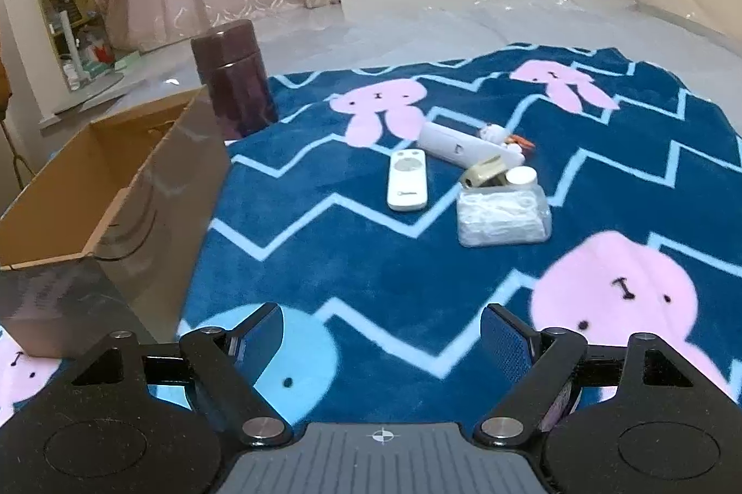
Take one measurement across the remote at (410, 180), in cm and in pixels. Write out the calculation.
True size ≈ 4.2 cm
Endpoints: (388, 180), (426, 180)
Apparent size = 426 - 388 = 38 px
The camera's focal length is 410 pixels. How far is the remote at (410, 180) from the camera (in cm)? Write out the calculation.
Depth = focal length · true size / apparent size = 410 · 4.2 / 38 = 45.3 cm
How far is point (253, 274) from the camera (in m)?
0.38
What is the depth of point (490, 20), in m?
1.04
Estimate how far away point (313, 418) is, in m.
0.25
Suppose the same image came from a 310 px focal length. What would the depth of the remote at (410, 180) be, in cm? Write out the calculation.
Depth = focal length · true size / apparent size = 310 · 4.2 / 38 = 34.3 cm
